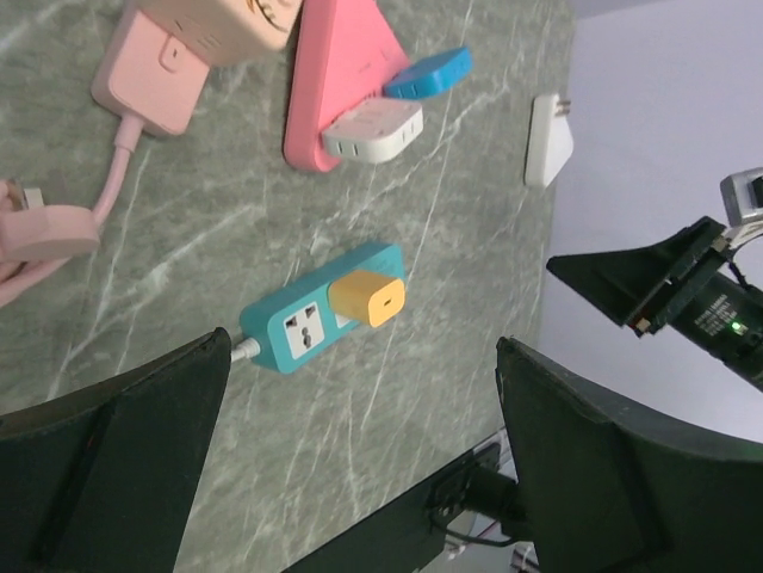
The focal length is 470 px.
Would advancing the gripper 0.4 m along its pointing direction carry the fingertips beyond the point level with the plug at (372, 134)? Return a boolean.

true

The blue power strip at (292, 322): move left or right to align with the gripper?

right

Horizontally, is the gripper to the left or right of the pink power strip at (351, 53) in the frame?

right

Toward the blue power strip at (292, 322), does the pink power strip at (351, 53) need to move up or down in the image?

down

Going from the plug at (372, 134) to the pink power strip at (351, 53), what are the camera-frame left/right, up/down and forward/back distances? Answer in m.

left by 0.02, then up by 0.07, then forward by 0.03

